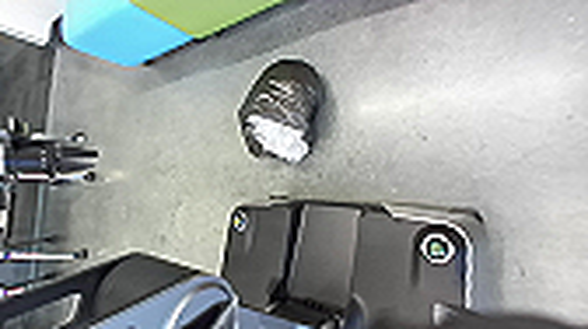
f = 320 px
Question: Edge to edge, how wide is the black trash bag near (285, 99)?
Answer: 22.3 cm

